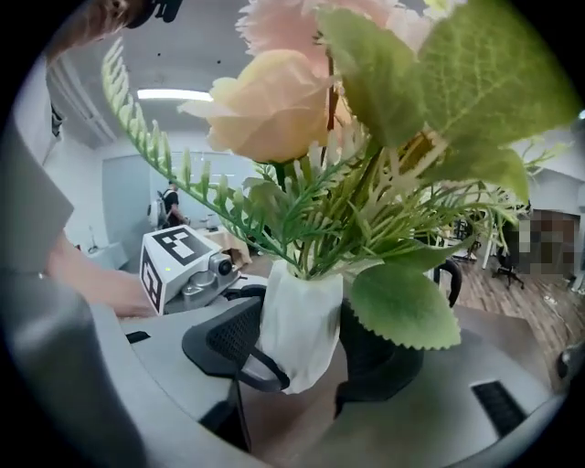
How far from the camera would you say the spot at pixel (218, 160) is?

2.70 meters.

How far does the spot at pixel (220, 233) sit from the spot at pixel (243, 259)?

0.76 meters.

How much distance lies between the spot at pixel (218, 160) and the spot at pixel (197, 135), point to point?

0.73 meters.

